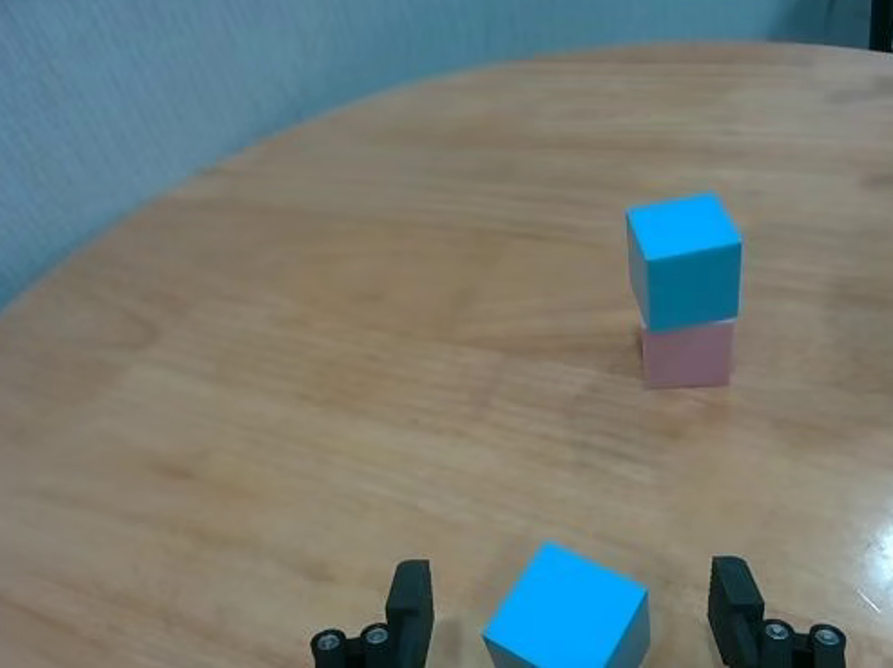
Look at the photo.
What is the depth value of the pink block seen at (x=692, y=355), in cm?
24.5
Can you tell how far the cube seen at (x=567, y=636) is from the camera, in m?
0.167
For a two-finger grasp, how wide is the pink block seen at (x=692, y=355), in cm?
3.1
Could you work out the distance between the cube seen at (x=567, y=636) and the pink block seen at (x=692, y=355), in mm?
115
